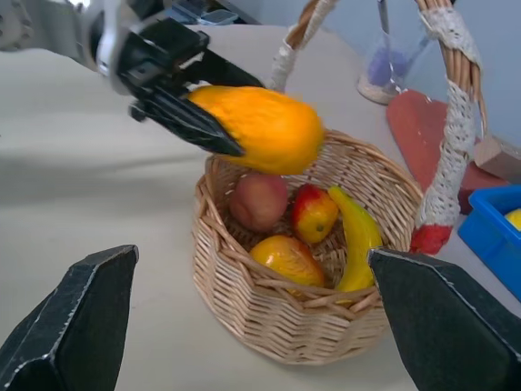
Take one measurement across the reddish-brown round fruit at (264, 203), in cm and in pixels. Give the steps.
Actual size: about 5.4 cm
Edges: (236, 183), (282, 216)
Size in pixels = sqrt((282 - 236)^2 + (216 - 183)^2) = 57 px
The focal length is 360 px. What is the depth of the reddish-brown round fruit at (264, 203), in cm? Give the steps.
Distance = focal length * actual size / size in pixels = 360 * 5.4 / 57 = 34.1 cm
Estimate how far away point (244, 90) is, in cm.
22.8
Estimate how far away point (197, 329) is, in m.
0.290
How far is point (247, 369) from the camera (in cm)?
27.4
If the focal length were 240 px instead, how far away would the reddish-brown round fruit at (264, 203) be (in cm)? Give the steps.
Distance = focal length * actual size / size in pixels = 240 * 5.4 / 57 = 22.7 cm
